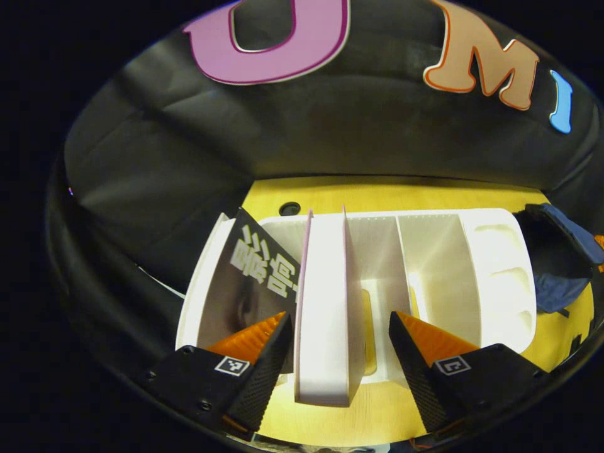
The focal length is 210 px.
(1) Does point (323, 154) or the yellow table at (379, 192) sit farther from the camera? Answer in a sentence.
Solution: Between the yellow table at (379, 192) and point (323, 154), the one that lies farther from the camera is the yellow table at (379, 192).
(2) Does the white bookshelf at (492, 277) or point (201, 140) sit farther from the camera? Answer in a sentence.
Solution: Between point (201, 140) and the white bookshelf at (492, 277), the one that lies farther from the camera is point (201, 140).
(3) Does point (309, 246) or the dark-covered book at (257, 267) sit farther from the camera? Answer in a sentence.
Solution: Between the dark-covered book at (257, 267) and point (309, 246), the one that lies farther from the camera is the dark-covered book at (257, 267).
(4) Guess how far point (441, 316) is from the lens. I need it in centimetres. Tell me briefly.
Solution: Looking through the camera, point (441, 316) is about 22.6 cm away.
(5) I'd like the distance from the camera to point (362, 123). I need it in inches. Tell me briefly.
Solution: Point (362, 123) appears at a camera distance of 12.6 in.
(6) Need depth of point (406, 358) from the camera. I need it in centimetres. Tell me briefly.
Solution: From the lens, point (406, 358) is about 8.0 cm away.
